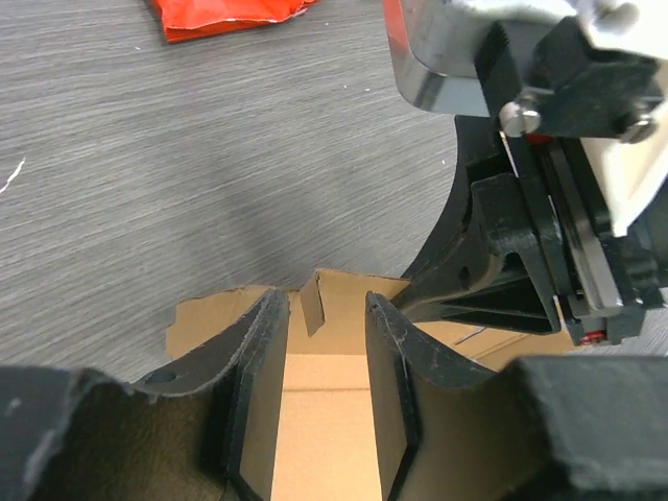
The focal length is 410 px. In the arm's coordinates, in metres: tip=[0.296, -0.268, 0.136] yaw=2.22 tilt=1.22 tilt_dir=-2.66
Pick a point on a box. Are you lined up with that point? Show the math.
Box: at (326, 448)
Going straight down, the gripper lands at: (246, 335)
Error right in the image ~ 0.056 m
Error up in the image ~ -0.067 m
Image right, in the arm's axes = (cos(yaw), sin(yaw)) = (cos(2.22), sin(2.22)) = (-0.605, 0.797)
Image up, in the arm's axes = (-sin(yaw), cos(yaw)) = (-0.797, -0.605)
Move = error right * image right + error up * image up = 0.056 * (-0.605, 0.797) + (-0.067) * (-0.797, -0.605) = (0.020, 0.085) m
New position = tip + move = (0.296, -0.268) + (0.020, 0.085) = (0.316, -0.183) m
Distance to move = sqrt(0.020**2 + 0.085**2) = 0.087 m
Lined up (within 0.02 m)? 0.087 >= 0.02, so no
